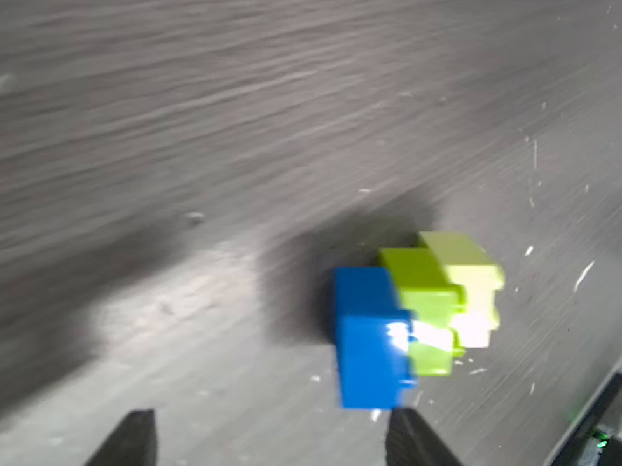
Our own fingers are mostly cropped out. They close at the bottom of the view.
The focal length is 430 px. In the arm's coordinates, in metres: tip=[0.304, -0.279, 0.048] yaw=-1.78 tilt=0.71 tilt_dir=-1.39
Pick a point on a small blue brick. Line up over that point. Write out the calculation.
Small blue brick: pixel (369, 315)
Going straight down, the gripper lands at: (183, 363)
Error right in the image: about 0.046 m
Error up in the image: about 0.011 m
Image right, in the arm's axes = (cos(yaw), sin(yaw)) = (cos(-1.78), sin(-1.78)) = (-0.208, -0.978)
Image up, in the arm's axes = (-sin(yaw), cos(yaw)) = (0.978, -0.208)
Move = error right * image right + error up * image up = 0.046 * (-0.208, -0.978) + 0.011 * (0.978, -0.208) = (0.001, -0.047) m
New position = tip + move = (0.304, -0.279) + (0.001, -0.047) = (0.305, -0.326) m
Length of the move = sqrt(0.001^2 + (-0.047)^2) = 0.047 m
Lined up before moving (within 0.02 m)? 0.047 >= 0.02, so no
